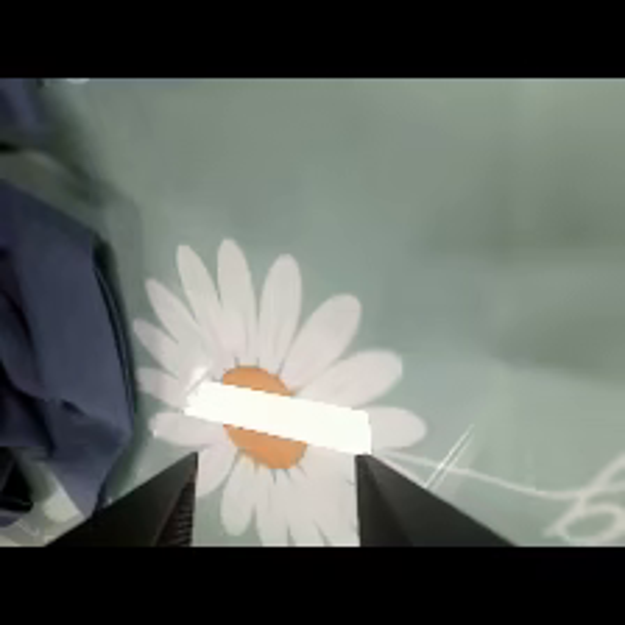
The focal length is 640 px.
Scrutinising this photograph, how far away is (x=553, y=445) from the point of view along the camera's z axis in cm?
17.2

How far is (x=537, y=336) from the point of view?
0.163 metres

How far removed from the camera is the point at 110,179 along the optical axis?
23.4cm

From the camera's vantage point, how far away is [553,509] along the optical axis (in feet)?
0.593

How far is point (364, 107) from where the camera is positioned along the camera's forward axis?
16.6cm

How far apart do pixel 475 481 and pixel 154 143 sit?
0.489 feet

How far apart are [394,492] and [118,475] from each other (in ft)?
0.638

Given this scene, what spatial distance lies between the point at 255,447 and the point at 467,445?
87 millimetres

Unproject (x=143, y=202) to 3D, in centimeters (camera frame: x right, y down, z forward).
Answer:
(-4.5, -5.2, 22.8)

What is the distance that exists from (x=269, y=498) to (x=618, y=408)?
0.137 meters

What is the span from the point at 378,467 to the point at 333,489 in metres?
0.053

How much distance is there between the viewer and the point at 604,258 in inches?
5.78

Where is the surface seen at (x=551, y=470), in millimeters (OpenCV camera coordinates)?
(77, 34, 176)

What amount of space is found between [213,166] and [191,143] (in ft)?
0.035

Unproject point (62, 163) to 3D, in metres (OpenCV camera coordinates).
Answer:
(-0.080, -0.071, 0.246)

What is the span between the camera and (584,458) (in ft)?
0.555

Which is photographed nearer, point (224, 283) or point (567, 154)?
point (567, 154)

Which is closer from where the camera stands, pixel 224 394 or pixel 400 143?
pixel 400 143

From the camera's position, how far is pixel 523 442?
0.582ft

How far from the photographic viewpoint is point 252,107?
18.5 centimetres
